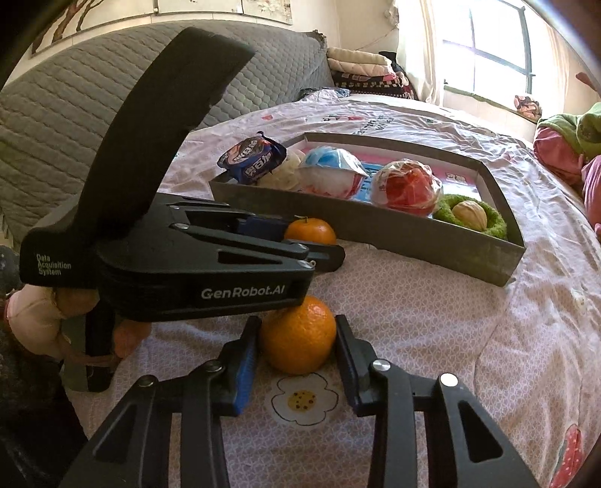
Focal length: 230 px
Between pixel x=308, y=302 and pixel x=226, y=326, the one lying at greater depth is pixel x=226, y=326.
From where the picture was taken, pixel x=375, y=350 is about 11 centimetres away.
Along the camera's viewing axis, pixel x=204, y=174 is 32 centimetres out.
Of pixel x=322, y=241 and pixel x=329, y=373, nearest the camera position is pixel x=329, y=373.
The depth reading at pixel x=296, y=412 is 10 centimetres.
